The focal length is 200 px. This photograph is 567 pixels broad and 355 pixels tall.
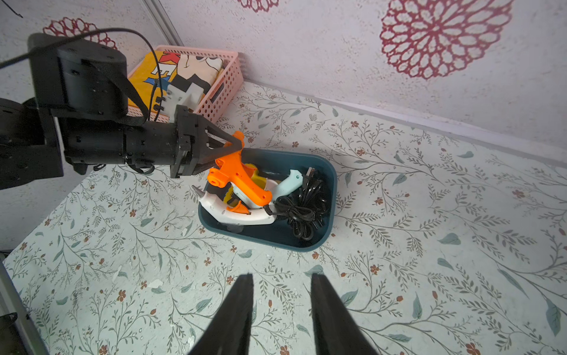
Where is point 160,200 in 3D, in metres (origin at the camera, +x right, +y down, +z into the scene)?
(-0.294, 0.061, 0.481)

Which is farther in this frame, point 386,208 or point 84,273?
point 84,273

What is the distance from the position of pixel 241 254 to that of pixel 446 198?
0.393 m

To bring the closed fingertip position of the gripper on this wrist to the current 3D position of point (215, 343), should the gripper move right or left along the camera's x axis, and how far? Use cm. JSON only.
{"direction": "left", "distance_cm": 2.0}

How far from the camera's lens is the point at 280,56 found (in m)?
0.532

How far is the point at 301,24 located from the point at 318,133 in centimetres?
22.6

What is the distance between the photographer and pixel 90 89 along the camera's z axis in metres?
0.189

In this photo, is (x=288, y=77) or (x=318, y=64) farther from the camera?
(x=288, y=77)

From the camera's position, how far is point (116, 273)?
0.415 meters

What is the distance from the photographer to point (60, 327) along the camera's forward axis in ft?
1.263

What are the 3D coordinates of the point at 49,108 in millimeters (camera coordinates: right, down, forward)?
(-213, -56, 182)

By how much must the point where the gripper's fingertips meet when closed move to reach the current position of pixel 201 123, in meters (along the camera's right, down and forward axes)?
(-0.113, -0.117, 0.183)

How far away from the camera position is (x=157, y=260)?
1.351 feet

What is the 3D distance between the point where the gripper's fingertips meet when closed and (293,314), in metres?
0.282

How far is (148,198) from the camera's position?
0.490m

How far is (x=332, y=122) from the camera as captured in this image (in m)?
0.490

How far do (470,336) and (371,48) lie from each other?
0.473 meters

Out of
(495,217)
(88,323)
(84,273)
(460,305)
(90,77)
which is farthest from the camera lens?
(84,273)

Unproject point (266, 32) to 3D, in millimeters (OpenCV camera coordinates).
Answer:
(-37, -332, 499)

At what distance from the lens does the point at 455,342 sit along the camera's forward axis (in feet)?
0.896

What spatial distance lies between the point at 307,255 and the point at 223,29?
592 millimetres

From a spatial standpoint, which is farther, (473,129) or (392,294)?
(473,129)

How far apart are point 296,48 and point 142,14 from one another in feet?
1.676

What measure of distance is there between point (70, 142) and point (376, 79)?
52.5cm

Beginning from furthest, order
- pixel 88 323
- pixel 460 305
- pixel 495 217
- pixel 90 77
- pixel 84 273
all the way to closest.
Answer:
pixel 84 273 > pixel 88 323 > pixel 495 217 > pixel 460 305 > pixel 90 77

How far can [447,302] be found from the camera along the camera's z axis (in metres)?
0.294

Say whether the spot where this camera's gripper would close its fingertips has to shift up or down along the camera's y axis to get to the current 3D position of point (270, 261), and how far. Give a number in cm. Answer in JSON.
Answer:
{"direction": "down", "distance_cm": 10.1}
